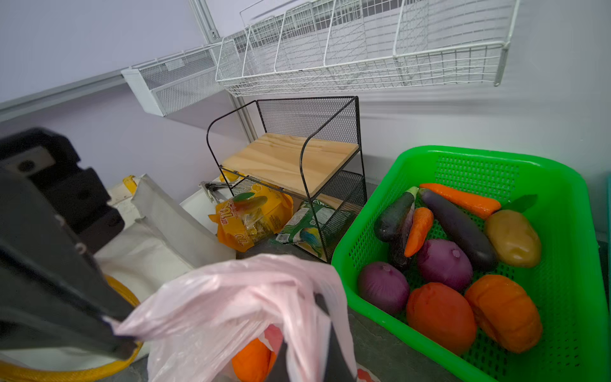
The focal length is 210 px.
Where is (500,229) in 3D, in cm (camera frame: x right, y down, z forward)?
(29.7, 6.7, 33.2)

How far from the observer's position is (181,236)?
0.358m

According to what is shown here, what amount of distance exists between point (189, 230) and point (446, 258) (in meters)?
0.422

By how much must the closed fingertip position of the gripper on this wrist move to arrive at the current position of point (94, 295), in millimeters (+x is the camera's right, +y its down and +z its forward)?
(-82, -10, -11)

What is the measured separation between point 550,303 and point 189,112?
88.6 centimetres

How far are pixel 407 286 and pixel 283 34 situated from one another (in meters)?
0.562

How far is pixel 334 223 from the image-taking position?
1.432ft

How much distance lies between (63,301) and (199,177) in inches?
29.67

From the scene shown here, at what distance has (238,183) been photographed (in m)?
0.565

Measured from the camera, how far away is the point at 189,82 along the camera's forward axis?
0.547 m

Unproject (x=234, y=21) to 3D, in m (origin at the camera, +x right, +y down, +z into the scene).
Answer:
(-0.210, -0.428, 0.602)

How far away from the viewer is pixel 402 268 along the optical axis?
34.3cm

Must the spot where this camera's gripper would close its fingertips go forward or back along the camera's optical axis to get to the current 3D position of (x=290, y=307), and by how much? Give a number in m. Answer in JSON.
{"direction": "back", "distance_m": 0.020}

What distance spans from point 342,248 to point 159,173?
63.4cm

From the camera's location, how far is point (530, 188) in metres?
0.374

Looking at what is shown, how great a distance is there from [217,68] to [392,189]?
1.631 ft

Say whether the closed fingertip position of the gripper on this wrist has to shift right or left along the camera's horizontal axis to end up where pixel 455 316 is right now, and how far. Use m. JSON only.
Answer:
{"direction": "right", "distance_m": 0.172}

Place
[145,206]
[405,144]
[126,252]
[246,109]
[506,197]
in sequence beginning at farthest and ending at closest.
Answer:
[246,109] > [405,144] > [506,197] > [145,206] > [126,252]

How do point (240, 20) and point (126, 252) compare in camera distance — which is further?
point (240, 20)

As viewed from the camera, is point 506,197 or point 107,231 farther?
point 506,197

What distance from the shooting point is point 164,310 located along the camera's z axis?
0.267 ft

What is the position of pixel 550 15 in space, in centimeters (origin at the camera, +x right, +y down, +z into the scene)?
(31.6, -20.7, 27.9)

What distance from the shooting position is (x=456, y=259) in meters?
0.303

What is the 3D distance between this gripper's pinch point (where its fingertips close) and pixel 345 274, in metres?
0.235

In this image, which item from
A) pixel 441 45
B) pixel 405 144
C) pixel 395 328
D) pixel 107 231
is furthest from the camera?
pixel 405 144

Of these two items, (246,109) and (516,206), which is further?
(246,109)

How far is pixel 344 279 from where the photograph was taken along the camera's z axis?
0.299 metres
